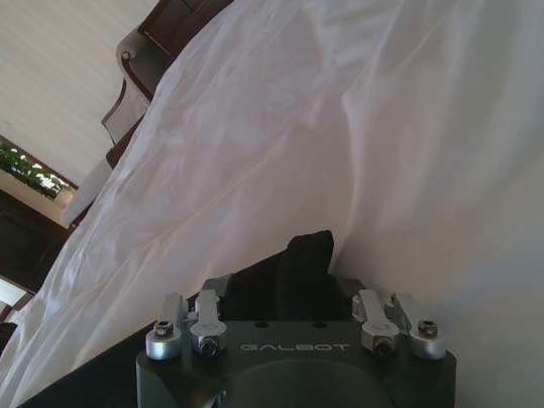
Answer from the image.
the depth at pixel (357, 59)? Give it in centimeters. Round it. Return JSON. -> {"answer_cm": 34}
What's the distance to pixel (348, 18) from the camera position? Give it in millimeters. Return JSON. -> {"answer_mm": 400}
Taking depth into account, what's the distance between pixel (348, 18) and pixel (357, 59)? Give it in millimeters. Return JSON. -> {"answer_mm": 88}
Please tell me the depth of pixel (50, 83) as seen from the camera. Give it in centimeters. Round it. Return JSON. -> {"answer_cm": 364}
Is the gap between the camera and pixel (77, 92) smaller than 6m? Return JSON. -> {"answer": true}
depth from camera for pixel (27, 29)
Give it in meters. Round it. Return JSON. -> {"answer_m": 3.34}
